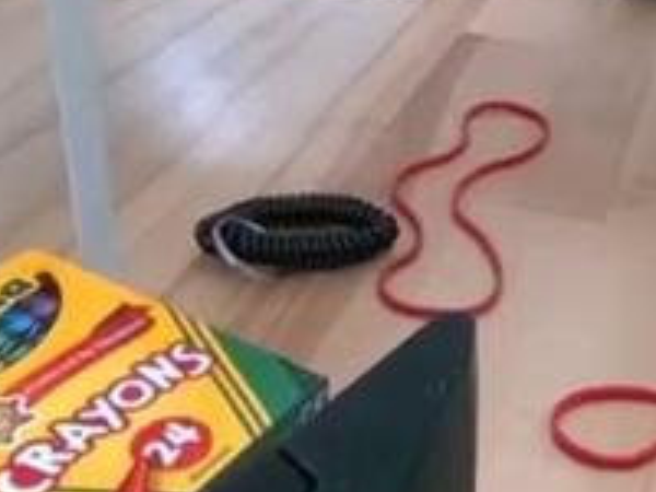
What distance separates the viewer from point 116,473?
22.2 centimetres

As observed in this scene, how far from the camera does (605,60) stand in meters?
0.468

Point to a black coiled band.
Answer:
(296,231)

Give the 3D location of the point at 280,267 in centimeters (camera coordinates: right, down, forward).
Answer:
(-1.3, 0.6, 33.1)

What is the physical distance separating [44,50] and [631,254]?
27.2cm

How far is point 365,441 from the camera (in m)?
0.079

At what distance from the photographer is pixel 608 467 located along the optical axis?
0.256m

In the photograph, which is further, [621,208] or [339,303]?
[621,208]

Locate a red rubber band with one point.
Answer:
(634,421)

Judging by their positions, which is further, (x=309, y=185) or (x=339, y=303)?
(x=309, y=185)

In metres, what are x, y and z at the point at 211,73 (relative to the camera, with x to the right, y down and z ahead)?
(-0.047, -0.073, 0.456)

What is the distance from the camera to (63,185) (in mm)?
378

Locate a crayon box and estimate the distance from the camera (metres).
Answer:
(27, 405), 0.241 metres

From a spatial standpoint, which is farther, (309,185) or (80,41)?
(309,185)

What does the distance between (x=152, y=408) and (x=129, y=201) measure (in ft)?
0.462

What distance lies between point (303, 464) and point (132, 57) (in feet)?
1.352

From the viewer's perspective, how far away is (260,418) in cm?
23.4

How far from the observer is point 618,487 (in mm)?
251

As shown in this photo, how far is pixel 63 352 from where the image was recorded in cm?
25.6

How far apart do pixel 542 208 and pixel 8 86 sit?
0.726 ft
